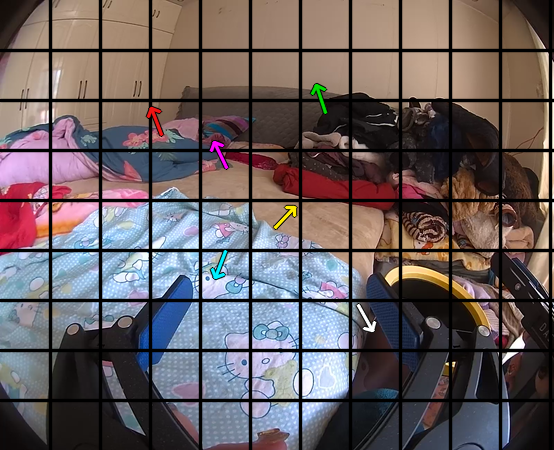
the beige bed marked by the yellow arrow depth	28 inches
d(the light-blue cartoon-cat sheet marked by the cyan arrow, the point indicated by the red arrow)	119 inches
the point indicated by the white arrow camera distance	11 inches
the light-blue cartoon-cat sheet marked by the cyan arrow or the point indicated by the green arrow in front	the light-blue cartoon-cat sheet marked by the cyan arrow
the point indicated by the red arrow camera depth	89 inches
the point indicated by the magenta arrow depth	48 inches
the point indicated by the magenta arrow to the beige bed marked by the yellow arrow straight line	31 inches
